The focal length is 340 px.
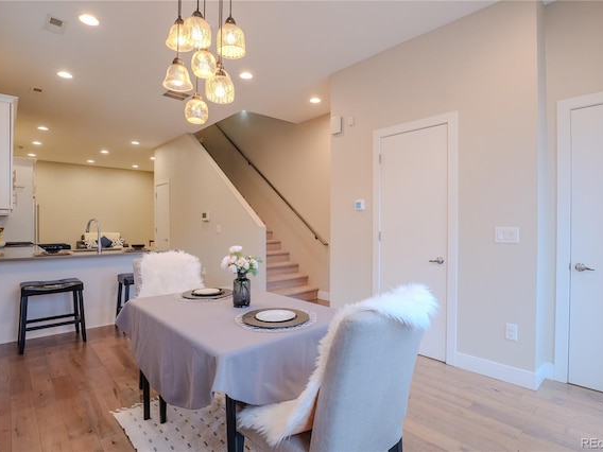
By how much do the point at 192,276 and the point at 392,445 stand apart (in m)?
1.90

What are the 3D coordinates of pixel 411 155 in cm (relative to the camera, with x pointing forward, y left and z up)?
(307, -100, 64)

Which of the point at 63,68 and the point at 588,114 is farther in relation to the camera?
the point at 63,68

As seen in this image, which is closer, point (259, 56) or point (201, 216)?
point (259, 56)

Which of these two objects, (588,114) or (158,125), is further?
(158,125)

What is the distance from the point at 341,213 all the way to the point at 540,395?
225 cm

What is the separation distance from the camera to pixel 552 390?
2.39m

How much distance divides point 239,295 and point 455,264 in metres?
1.83

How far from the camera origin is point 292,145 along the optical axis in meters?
5.74

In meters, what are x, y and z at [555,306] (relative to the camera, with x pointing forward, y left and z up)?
(2.55, -1.94, -0.61)

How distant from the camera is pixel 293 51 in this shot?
10.8 feet

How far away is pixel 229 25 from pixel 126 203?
9890 mm

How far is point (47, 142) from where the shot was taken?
22.9ft

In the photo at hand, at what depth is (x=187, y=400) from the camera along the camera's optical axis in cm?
150

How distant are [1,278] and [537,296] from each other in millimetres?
4899

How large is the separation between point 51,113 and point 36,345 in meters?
3.43

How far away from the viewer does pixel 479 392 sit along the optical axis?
2.38 m

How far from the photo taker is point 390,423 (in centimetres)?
126

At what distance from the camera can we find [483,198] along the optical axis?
104 inches

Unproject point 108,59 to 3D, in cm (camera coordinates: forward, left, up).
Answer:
(346, 192, 166)

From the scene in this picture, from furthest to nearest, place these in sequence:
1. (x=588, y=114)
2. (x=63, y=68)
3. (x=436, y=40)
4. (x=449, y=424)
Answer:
(x=63, y=68)
(x=436, y=40)
(x=588, y=114)
(x=449, y=424)

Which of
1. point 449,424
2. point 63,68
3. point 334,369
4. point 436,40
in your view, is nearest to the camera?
point 334,369

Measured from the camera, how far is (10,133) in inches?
121
